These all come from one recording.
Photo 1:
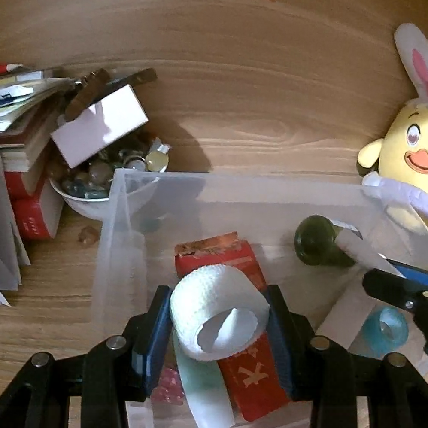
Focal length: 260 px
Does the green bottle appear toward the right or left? right
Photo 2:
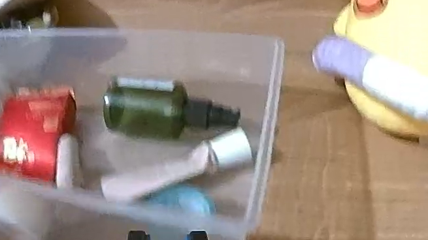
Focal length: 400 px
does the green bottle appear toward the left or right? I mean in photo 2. left
